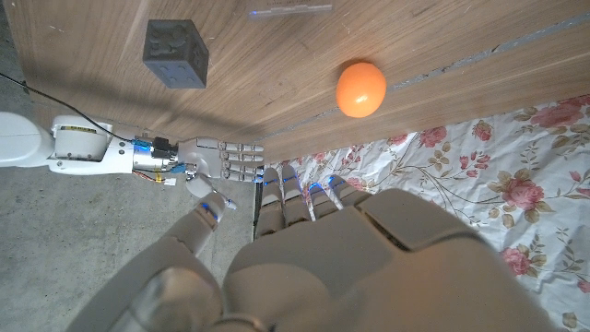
### Suppose the planner mirrors the frame horizontally. Which side, right or left, holds the cube at (177, 53)?
(1) right
(2) left
1

### Which side edge of the frame is the cube at (177, 53) farthest from: left or right?
(1) right
(2) left
1

